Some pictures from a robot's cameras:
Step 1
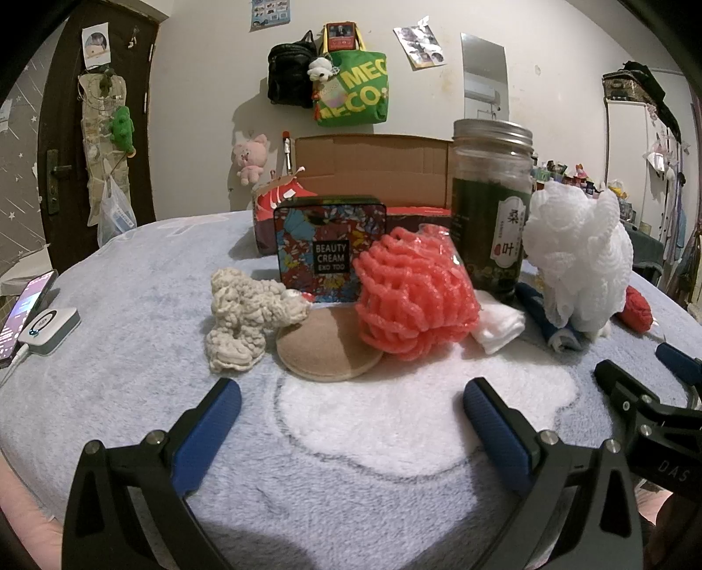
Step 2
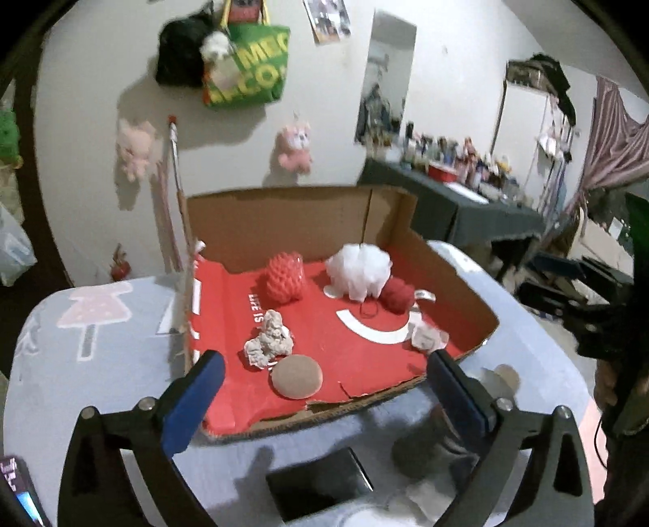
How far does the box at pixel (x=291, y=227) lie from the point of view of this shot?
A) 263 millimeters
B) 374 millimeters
B)
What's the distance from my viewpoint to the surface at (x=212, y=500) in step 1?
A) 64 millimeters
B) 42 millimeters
A)
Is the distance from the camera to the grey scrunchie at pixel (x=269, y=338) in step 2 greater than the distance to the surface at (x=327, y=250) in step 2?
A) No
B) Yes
A)
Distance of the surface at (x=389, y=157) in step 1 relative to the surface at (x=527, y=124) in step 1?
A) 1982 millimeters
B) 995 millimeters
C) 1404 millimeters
C)
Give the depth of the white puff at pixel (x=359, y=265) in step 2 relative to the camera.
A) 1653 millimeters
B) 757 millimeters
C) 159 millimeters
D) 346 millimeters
D)
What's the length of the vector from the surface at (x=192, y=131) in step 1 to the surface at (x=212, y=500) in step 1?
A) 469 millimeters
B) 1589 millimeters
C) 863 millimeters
B)
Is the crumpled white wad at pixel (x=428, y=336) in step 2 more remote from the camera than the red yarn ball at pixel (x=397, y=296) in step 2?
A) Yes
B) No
B)
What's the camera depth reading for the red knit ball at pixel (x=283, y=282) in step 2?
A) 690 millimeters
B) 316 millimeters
B)
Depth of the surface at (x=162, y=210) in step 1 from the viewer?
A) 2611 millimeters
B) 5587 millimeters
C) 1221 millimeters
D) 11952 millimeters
C)
